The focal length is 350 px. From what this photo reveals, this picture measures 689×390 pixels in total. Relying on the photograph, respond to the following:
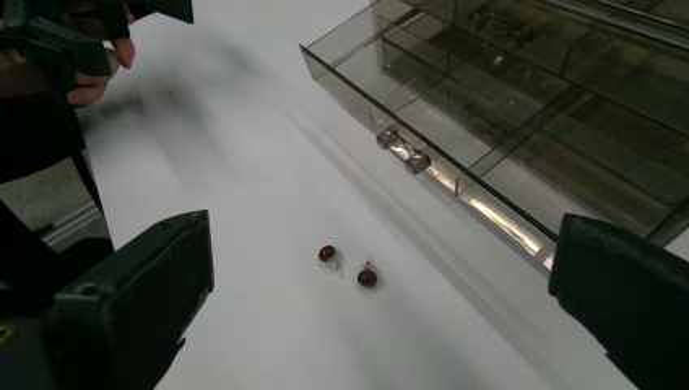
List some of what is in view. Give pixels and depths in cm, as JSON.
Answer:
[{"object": "small metal knob", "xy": [403, 151], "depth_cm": 19.5}, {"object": "studs", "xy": [368, 278], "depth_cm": 20.1}]

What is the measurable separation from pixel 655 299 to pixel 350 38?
0.807ft

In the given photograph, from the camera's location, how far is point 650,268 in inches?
2.47

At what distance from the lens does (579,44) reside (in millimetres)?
156

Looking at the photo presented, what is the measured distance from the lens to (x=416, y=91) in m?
0.286

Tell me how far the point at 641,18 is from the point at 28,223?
1832 mm

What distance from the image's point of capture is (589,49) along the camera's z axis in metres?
0.154

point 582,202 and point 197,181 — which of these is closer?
point 582,202

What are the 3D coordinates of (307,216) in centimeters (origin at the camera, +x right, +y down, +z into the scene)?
(-2.5, 1.5, 24.3)

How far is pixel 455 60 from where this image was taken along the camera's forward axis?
0.229 metres

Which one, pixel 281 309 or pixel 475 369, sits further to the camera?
pixel 281 309

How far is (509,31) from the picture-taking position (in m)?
0.181

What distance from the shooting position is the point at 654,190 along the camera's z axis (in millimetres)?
165

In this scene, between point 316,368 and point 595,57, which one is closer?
point 595,57

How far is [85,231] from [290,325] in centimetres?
142.3

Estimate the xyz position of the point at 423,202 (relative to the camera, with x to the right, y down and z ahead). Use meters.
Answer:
(0.052, 0.005, 0.231)

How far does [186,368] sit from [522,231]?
0.636ft

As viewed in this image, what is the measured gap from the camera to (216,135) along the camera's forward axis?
0.308 meters
